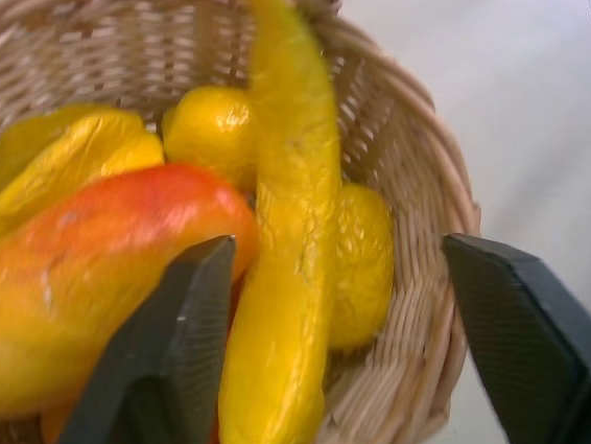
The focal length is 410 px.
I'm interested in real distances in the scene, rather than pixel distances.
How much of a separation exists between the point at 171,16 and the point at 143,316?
16.4 cm

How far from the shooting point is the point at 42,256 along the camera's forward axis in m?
0.118

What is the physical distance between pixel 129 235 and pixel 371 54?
119 millimetres

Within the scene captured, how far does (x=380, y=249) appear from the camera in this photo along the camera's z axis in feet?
0.548

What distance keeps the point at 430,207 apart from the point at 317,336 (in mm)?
68

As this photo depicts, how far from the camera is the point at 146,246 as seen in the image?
11.9 cm

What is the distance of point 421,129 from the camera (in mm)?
160

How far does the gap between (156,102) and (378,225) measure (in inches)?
5.26

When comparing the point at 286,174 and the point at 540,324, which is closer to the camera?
the point at 540,324

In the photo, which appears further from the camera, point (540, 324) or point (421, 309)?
point (421, 309)

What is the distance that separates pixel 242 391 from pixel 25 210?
0.384ft

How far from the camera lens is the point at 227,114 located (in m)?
0.194

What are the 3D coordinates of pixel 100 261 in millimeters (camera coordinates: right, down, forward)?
(-55, 11, 115)

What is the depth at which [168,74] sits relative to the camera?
0.208 m

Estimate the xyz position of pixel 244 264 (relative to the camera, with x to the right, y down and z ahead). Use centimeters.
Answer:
(-1.7, 1.5, 14.2)

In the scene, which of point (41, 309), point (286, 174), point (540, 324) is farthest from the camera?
point (286, 174)

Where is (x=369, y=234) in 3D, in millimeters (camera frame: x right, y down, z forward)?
(30, 5, 166)

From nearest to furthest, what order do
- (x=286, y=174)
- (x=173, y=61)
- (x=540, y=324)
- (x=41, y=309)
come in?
(x=540, y=324) → (x=41, y=309) → (x=286, y=174) → (x=173, y=61)

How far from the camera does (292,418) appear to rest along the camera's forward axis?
0.115 meters

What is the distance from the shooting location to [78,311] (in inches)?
4.47

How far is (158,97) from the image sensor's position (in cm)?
21.5

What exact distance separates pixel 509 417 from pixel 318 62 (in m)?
0.140
